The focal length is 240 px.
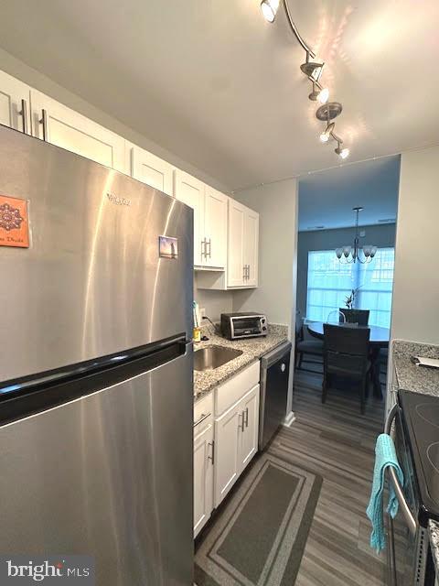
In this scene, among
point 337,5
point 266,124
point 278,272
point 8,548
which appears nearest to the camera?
point 8,548

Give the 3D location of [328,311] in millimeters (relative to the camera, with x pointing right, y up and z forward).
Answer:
(2370, -407, 5125)

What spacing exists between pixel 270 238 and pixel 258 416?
1701 millimetres

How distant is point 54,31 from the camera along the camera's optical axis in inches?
38.4

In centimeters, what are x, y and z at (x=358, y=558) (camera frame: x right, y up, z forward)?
(74, -142, 127)

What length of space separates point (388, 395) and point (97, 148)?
105 inches

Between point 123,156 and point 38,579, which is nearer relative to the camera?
point 38,579

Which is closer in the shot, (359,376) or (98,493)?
(98,493)

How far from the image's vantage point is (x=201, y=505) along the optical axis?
1291mm

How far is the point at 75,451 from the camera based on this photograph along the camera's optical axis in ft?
1.92

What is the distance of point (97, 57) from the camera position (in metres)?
1.09

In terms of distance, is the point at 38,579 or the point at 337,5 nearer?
the point at 38,579

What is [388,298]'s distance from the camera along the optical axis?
449 centimetres

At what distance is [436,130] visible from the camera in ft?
5.22

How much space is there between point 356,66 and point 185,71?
0.81m

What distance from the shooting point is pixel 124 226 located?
0.68 m

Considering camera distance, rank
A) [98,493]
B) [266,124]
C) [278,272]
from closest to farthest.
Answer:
[98,493], [266,124], [278,272]

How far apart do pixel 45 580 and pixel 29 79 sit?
188cm

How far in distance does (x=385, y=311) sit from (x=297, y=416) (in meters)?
3.20

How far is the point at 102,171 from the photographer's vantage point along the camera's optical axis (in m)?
0.62

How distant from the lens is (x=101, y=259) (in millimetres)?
621

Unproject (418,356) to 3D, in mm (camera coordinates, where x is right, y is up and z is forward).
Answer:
(1555, -497, 1848)

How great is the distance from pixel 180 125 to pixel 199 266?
950 millimetres
